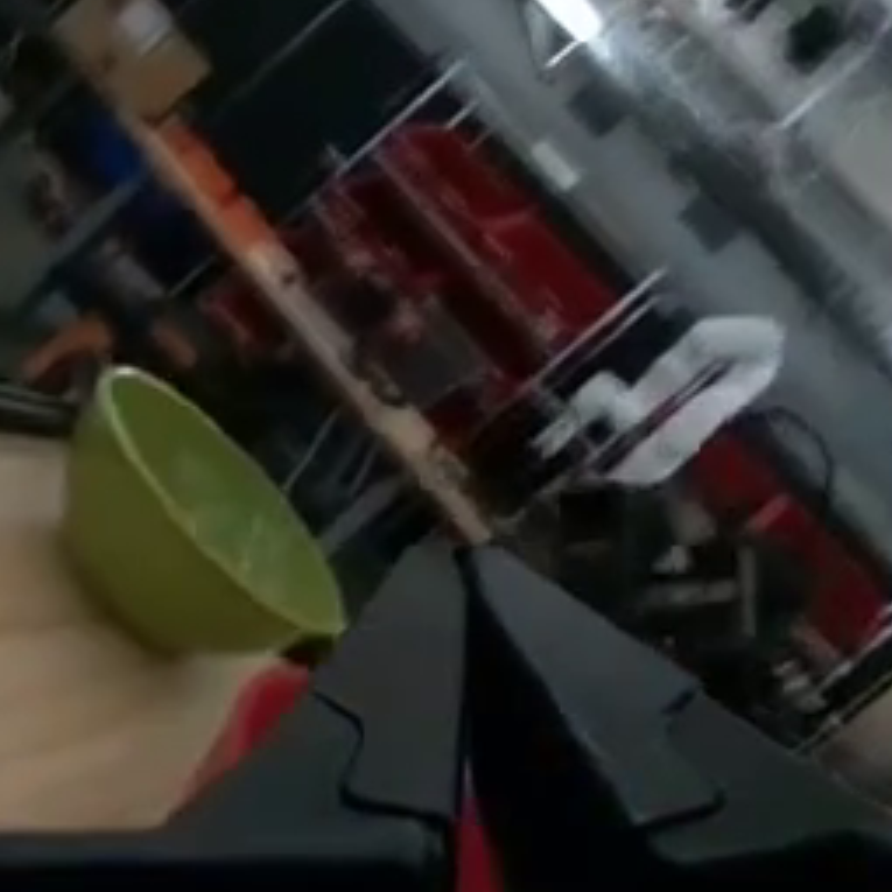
If a hand at the photo's centre retreats from the lime green bowl at (197, 554), does it go right or left?
Answer: Right
With col = 1 - int(2 * x / width), which index would the lime green bowl at (197, 554) get, column 1 or column 0?
Answer: Column 1
